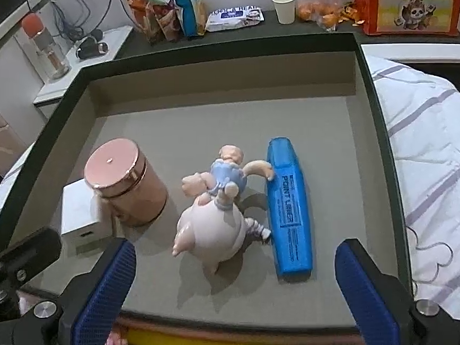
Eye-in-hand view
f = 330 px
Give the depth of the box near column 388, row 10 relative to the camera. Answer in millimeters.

810

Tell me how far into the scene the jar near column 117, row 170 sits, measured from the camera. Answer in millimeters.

212

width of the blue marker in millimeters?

26

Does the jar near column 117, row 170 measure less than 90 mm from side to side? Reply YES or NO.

YES

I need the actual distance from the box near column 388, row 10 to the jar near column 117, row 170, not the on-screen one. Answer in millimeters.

917

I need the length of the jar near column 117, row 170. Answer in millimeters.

68

